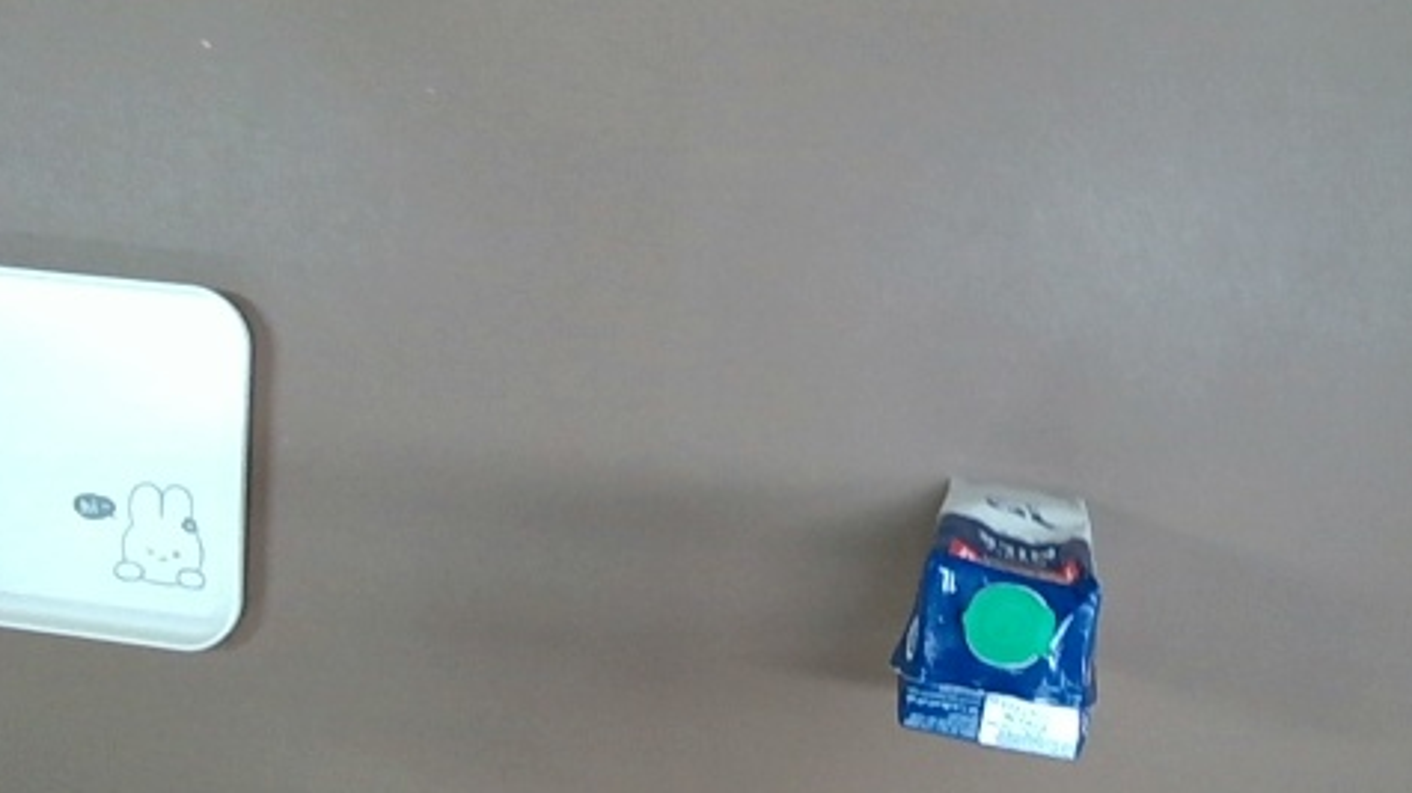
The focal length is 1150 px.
How wide is the green cap at pixel (1009, 625), so I know how far to open the claw? Round it.
3 cm

Between the green cap at pixel (1009, 625) and the white tray at pixel (66, 414), what's closest to the camera?
the green cap

